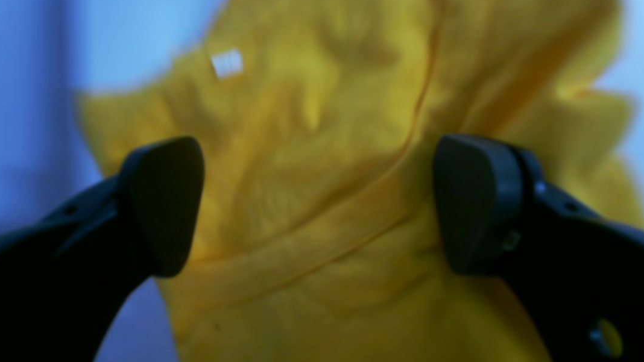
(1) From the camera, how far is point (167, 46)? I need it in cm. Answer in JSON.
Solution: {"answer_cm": 19.7}
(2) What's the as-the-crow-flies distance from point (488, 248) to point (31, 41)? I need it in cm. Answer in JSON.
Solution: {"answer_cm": 30.9}
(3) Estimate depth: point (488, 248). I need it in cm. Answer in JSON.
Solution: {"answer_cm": 7.5}
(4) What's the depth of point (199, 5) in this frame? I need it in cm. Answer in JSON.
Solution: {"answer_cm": 19.6}
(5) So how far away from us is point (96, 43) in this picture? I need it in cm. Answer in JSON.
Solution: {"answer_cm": 21.1}
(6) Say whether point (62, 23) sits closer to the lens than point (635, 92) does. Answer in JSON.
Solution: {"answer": false}
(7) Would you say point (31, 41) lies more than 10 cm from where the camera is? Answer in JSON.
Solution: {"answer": true}
